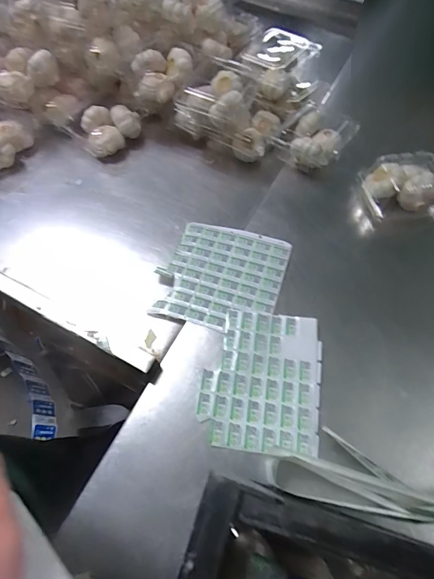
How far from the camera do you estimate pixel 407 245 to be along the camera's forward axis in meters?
0.55

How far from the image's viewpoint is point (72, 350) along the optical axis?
81.0 centimetres

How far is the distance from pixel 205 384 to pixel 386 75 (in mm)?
832

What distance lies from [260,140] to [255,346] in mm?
359

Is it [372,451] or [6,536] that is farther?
[372,451]

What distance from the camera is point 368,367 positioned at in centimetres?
44.7

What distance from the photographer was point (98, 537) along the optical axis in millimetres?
355

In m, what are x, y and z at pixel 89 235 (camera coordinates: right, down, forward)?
(-0.204, -0.087, 0.541)

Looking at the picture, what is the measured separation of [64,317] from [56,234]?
17.1 centimetres

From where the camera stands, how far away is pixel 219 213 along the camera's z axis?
558mm

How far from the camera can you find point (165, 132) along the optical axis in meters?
0.65

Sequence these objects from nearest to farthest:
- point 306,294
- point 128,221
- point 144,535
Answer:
point 144,535 < point 306,294 < point 128,221

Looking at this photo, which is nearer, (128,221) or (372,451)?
(372,451)

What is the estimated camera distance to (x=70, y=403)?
3.825ft

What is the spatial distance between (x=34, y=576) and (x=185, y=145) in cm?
63.0

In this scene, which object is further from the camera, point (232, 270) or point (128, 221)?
point (128, 221)

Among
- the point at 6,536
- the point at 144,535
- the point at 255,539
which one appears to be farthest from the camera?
the point at 144,535

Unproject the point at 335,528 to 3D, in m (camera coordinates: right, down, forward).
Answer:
(0.055, 0.111, 0.157)

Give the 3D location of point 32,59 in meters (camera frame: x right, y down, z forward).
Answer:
(-0.307, -0.384, 0.554)

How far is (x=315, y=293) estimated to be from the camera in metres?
0.48

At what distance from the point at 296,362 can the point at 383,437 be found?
131mm

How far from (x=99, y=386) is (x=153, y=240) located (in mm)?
829

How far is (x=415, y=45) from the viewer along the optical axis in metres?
0.73
